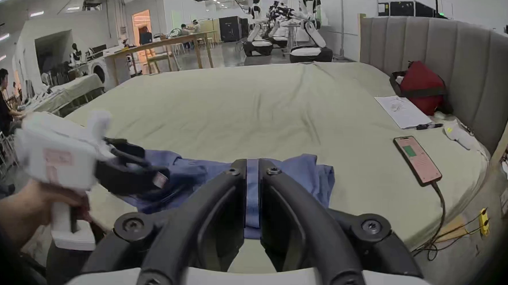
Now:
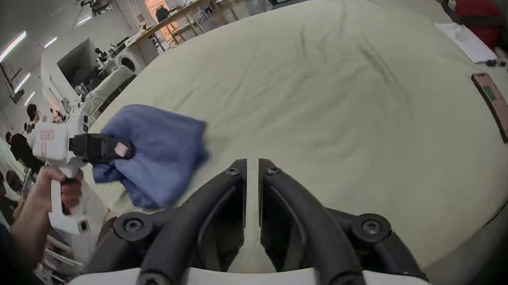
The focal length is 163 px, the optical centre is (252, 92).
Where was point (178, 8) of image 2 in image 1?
[162, 37]
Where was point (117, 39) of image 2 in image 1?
[95, 43]
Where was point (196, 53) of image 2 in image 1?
[170, 90]
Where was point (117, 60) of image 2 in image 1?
[90, 65]
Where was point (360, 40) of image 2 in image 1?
[303, 109]
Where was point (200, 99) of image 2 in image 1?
[170, 132]
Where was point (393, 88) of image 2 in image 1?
[315, 147]
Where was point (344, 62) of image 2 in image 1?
[285, 125]
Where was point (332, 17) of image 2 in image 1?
[289, 86]
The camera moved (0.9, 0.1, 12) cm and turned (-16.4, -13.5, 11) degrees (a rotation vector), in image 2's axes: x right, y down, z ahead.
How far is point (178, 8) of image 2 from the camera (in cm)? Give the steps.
In image 1: (162, 37)
Lens distortion: too large to triangulate
Depth ~ 181.1 cm
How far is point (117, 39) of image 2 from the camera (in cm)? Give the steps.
In image 1: (95, 43)
Lens distortion: too large to triangulate
Depth ~ 532.1 cm
